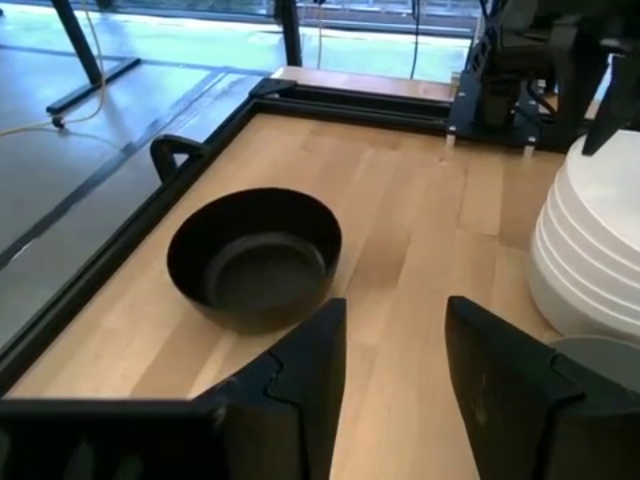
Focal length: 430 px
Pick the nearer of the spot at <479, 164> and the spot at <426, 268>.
The spot at <426, 268>.
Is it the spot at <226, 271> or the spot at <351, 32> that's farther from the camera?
The spot at <351, 32>.
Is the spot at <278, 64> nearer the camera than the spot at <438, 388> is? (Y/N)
N.
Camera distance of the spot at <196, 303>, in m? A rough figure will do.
0.35 m.
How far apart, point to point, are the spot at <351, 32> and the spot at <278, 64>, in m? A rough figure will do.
0.65 m.
